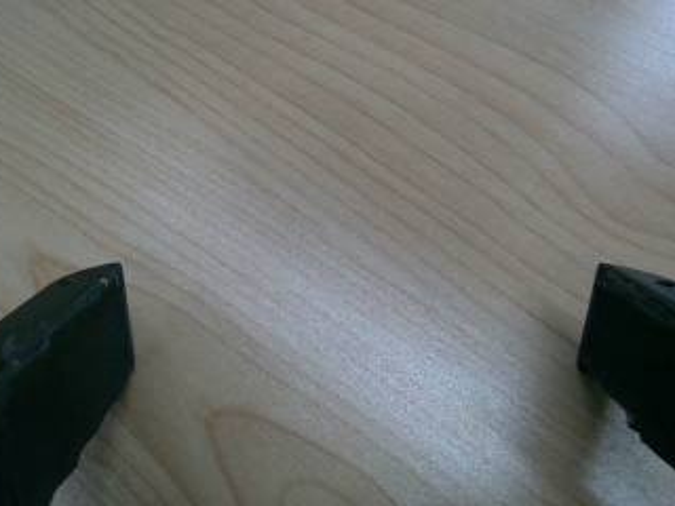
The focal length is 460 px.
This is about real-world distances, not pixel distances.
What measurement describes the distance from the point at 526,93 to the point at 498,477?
10.2cm

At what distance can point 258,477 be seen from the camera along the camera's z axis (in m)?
0.087

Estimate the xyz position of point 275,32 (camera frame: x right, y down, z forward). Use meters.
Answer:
(-0.020, -0.069, 0.142)

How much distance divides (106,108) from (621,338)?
13.4cm

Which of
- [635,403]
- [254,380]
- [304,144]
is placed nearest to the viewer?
[635,403]

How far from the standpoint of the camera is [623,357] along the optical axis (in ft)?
0.251

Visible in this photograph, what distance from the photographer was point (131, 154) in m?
0.119

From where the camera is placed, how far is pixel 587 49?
5.63 inches

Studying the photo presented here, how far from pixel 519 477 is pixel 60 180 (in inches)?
4.96

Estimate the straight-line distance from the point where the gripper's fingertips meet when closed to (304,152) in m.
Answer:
0.036

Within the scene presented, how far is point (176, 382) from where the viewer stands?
0.094m

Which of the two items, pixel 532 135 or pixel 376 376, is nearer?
pixel 376 376

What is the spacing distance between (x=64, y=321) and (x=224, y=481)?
0.046 m

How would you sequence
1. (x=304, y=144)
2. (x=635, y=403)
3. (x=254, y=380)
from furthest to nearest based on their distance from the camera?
(x=304, y=144)
(x=254, y=380)
(x=635, y=403)

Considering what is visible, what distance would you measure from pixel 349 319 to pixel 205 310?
3.2 cm

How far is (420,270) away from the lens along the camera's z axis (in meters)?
0.108

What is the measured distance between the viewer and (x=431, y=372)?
0.320ft

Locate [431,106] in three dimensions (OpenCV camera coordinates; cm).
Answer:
(2.6, -4.1, 13.0)

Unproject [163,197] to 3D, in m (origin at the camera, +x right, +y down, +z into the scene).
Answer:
(-0.044, -0.014, 0.114)

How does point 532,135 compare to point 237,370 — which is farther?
point 532,135

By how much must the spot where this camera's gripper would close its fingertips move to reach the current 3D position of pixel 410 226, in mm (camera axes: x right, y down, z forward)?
(15, -13, 0)

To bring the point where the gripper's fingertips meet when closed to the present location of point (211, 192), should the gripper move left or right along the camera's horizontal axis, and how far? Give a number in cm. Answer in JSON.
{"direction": "left", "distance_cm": 3.5}

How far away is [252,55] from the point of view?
0.449 feet

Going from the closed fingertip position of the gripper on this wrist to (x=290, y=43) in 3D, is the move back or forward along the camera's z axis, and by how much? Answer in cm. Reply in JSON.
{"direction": "forward", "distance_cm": 2.7}

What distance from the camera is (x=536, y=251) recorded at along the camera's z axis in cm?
11.1

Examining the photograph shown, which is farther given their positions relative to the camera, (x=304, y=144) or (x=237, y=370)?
(x=304, y=144)

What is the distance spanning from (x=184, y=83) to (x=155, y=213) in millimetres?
44
